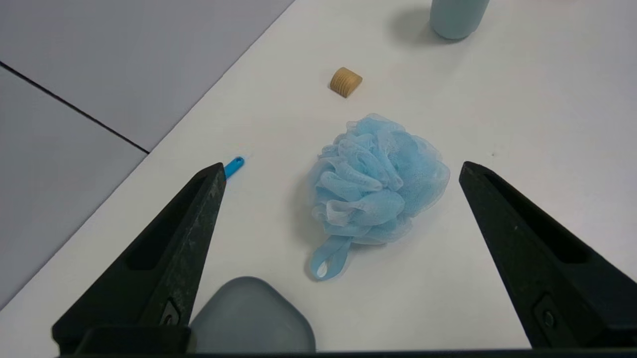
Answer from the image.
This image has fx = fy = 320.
- Roughly how far is the spot at (289,21) from the spot at (231,236) in the actual scene? Roughly is fine.
- 35 cm
- Distance of the spot at (289,21) from camera < 30 cm? Write 1 for yes and 0 for no.
- 0
- Camera-to-spot at (101,105) range? Roughly is fine.
- 37 cm
- Compute the depth of the spot at (231,236) in camera coordinates. Roughly is fine.
- 41 cm
- Distance of the spot at (570,79) relative to the spot at (466,61)? Roughly is fine.
- 12 cm
- Compared with the spot at (86,111), is the spot at (129,166) closer to the camera? Write 1 for yes and 0 for no.
- 0
- What's the z-distance of the spot at (570,79) from the camera? Roughly is fine.
- 39 cm
